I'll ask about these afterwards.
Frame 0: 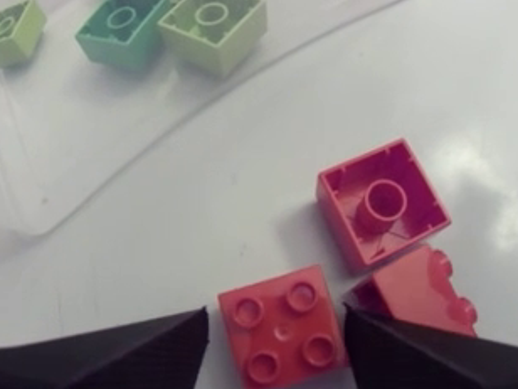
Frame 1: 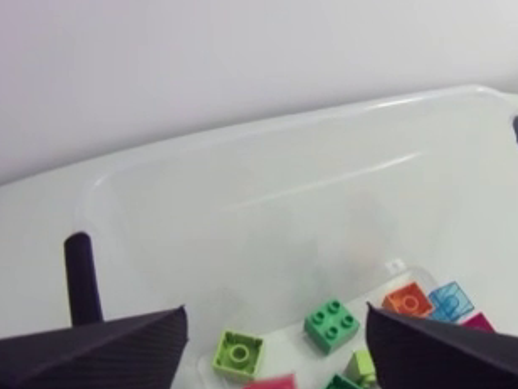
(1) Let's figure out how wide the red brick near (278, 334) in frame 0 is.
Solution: 3 centimeters
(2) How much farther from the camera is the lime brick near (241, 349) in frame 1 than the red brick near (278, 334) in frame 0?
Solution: 16 centimeters
